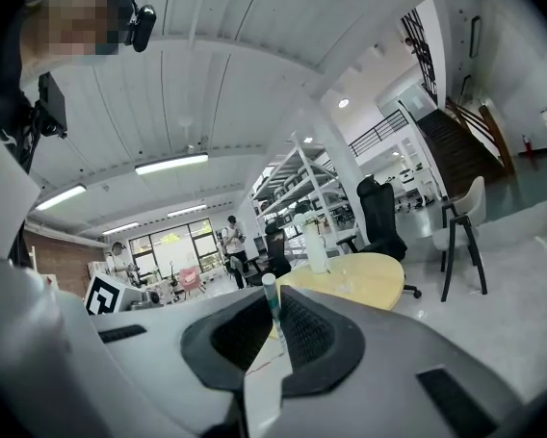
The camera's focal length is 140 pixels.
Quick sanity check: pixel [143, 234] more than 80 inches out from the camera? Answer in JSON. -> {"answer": true}
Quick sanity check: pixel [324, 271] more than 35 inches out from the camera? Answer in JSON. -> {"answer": false}
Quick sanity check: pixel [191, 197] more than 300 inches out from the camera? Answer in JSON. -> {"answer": false}
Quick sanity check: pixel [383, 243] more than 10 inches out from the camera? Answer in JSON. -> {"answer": true}
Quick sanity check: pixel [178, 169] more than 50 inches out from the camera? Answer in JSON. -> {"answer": true}
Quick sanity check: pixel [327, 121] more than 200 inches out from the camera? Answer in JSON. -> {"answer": false}
